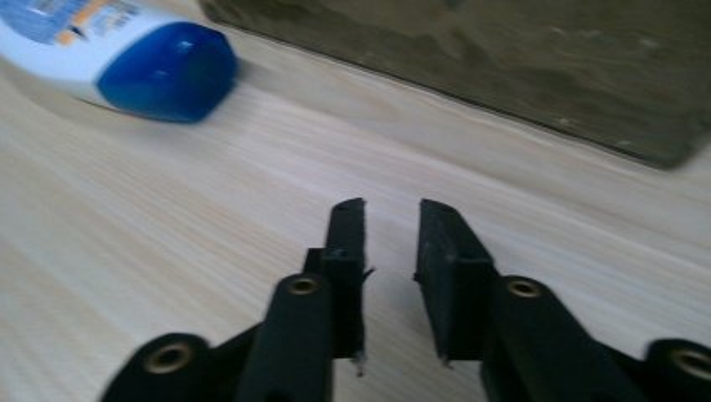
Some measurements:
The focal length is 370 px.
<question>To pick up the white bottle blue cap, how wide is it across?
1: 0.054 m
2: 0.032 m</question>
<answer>1</answer>
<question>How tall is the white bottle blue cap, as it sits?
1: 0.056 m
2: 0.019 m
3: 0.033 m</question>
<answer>3</answer>
